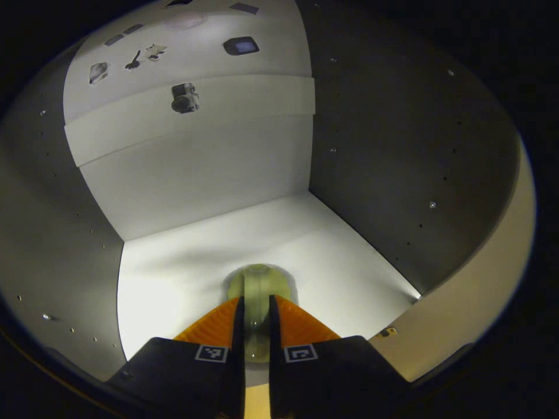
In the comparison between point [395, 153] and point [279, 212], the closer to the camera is point [395, 153].
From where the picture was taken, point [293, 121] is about 0.255 m away.
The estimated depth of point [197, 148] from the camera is 0.215 m.
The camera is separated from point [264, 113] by 0.228 m.
